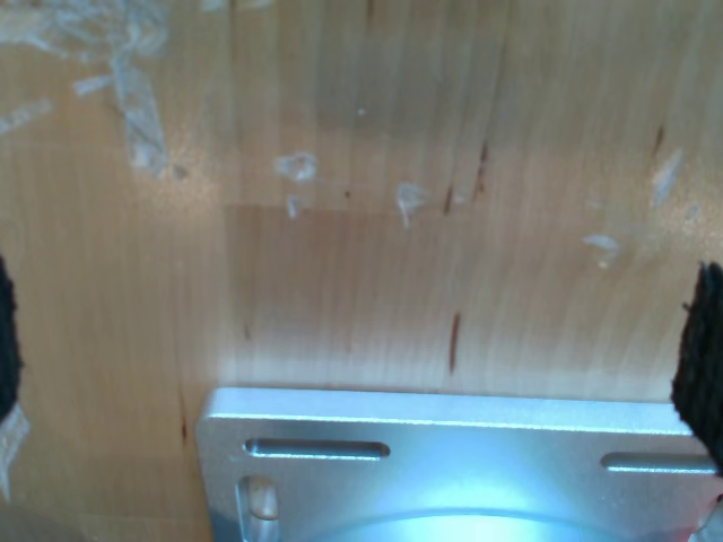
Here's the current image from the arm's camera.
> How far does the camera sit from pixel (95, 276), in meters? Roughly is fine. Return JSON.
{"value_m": 0.13}
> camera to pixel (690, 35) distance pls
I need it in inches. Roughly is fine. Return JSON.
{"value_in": 4}
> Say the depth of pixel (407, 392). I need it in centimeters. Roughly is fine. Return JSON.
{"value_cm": 15}
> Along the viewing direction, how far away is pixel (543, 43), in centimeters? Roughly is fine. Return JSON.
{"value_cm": 10}
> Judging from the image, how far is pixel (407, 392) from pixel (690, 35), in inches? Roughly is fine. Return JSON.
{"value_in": 3}
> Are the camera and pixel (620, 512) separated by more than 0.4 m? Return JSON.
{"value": false}
